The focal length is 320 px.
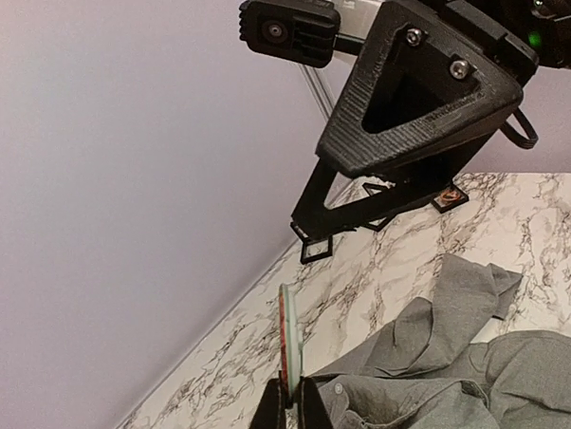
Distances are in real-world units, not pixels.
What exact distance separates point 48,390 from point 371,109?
0.669 m

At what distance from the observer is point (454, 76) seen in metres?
0.097

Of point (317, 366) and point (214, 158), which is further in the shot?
point (214, 158)

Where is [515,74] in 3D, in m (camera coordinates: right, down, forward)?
(0.093, -0.058, 0.099)

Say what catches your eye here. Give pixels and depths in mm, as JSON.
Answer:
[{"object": "shirt", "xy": [472, 389], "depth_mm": 218}, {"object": "brooch", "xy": [288, 332], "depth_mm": 87}]

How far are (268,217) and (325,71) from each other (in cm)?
42.0

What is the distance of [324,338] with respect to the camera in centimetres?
47.4

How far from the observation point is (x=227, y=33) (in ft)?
2.142

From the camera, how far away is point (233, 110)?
676 millimetres

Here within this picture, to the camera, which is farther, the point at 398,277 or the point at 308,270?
the point at 308,270

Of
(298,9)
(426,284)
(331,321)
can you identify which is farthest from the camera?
(331,321)

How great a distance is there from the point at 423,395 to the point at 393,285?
0.282 meters

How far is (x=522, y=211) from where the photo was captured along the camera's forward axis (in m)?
0.468

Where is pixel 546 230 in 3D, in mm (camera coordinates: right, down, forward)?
(429, 22, 404)

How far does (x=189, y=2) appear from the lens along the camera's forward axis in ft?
1.917

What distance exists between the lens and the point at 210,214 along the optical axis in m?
0.646

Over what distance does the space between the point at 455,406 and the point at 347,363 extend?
0.202 meters

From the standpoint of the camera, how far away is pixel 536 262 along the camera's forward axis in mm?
373
